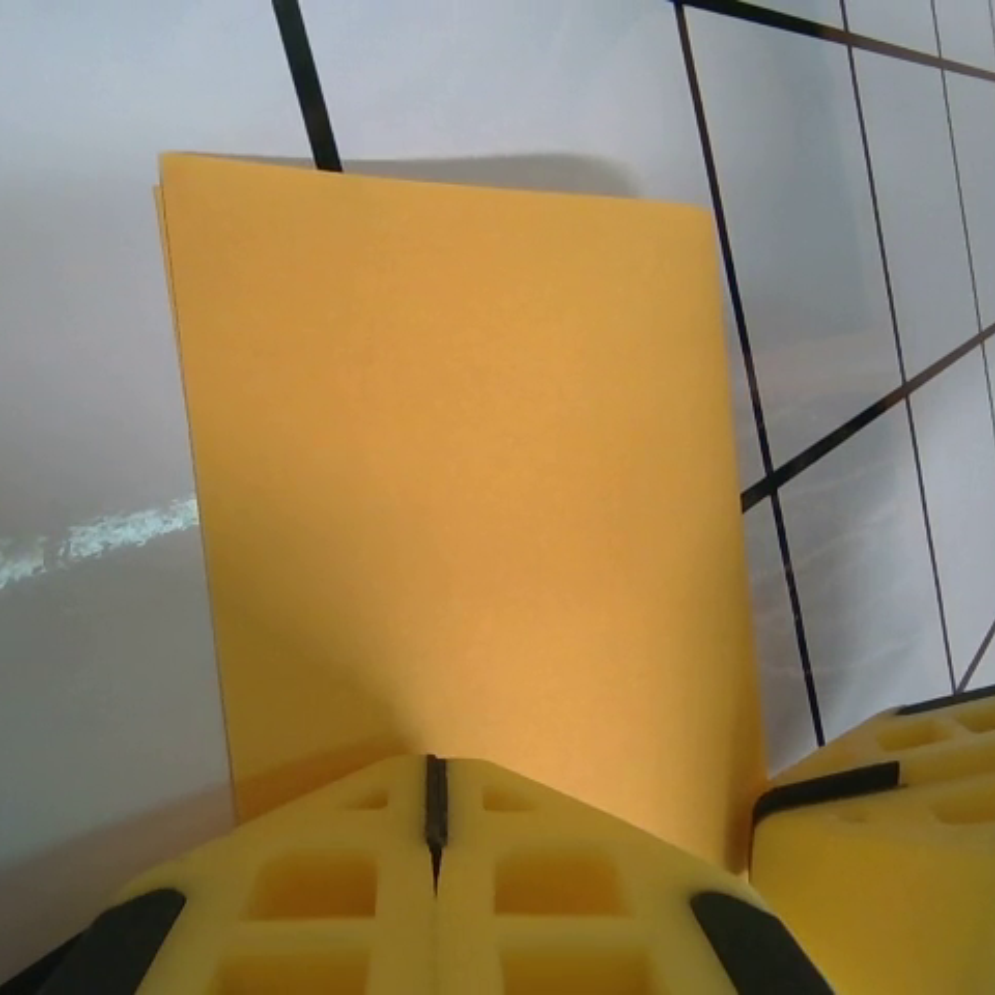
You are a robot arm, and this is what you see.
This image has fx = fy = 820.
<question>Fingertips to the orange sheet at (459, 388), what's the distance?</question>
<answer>50 mm.</answer>
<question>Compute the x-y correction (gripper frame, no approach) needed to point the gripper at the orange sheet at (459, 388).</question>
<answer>Right by 3 mm, up by 38 mm.</answer>
